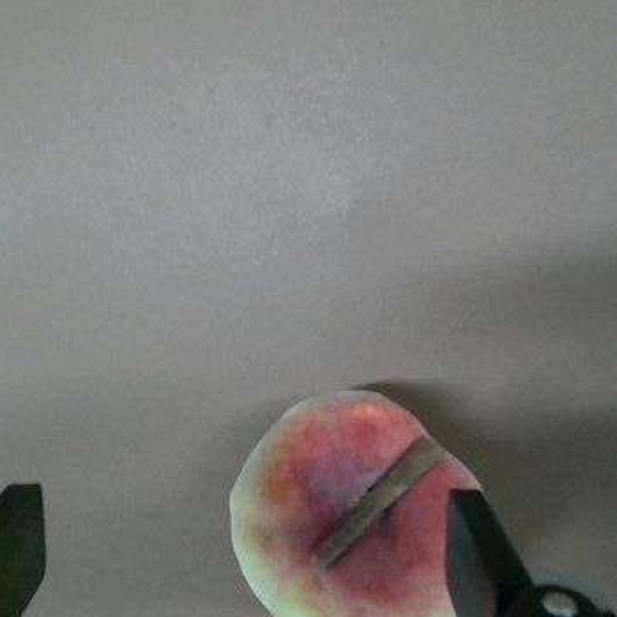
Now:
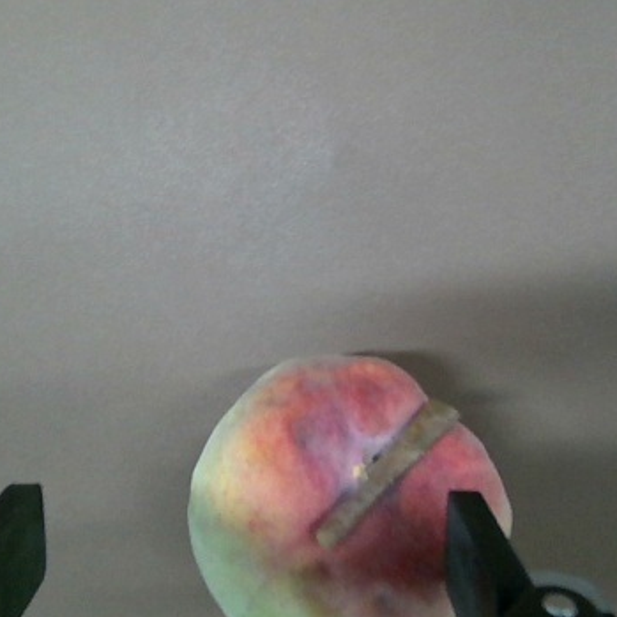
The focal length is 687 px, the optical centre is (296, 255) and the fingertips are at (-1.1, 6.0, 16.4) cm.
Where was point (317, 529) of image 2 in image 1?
[313, 554]
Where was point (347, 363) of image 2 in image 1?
[351, 403]
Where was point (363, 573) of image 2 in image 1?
[348, 590]
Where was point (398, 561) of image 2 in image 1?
[379, 579]
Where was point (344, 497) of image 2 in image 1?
[337, 527]
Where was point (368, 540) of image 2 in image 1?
[354, 562]
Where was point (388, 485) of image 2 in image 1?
[374, 517]
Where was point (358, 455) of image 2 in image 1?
[352, 490]
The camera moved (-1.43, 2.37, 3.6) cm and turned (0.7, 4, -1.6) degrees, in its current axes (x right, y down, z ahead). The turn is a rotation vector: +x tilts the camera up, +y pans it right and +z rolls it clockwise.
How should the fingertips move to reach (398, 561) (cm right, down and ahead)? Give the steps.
Same point in image 1: (379, 579)
Lens distortion: small
Without the rotation = (379, 579) rotated by (-0.7, -4, 1.6) degrees = (322, 589)
Shift in x = 322 - 398 = -76 px
Pixels from centre = 322 - 296 = 26 px
Depth = (focal length * move right - pixels from centre * move ahead) / shift = (687 * (-1.43) - 26 * 3.6) / (-76) = (-982.41 - 93.6) / (-76) = -1076.01 / (-76) = 14.2 cm
Right of the camera = (x - centre x) * depth / focal length = (398 - 296) * 14.2 / 687 = 2.1 cm
Down from the camera = (y - centre y) * depth / focal length = (561 - 255) * 14.2 / 687 = 6.3 cm
From the fingertips = (right, down, depth) - fingertips = (2.1, 6.3, 14.2) - (-1.1, 6.0, 16.4) = (3.2, 0.3, -2.2) cm
Would the fingertips close on that exact spot? maybe
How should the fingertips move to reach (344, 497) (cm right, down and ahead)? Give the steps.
Same point in image 1: (337, 527)
Lens distortion: small
Without the rotation = (337, 527) rotated by (-0.7, -4, 1.6) degrees = (281, 537)
Shift in x = 281 - 344 = -63 px
Pixels from centre = 281 - 296 = -15 px
Depth = (focal length * move right - pixels from centre * move ahead) / shift = (687 * (-1.43) - (-15) * 3.6) / (-63) = (-982.41 - (-54)) / (-63) = -928.41 / (-63) = 14.7 cm
Right of the camera = (x - centre x) * depth / focal length = (344 - 296) * 14.7 / 687 = 1.0 cm
Down from the camera = (y - centre y) * depth / focal length = (497 - 255) * 14.7 / 687 = 5.2 cm
From the fingertips = (right, down, depth) - fingertips = (1.0, 5.2, 14.7) - (-1.1, 6.0, 16.4) = (2.1, -0.8, -1.7) cm
Would the fingertips close on that exact spot? maybe
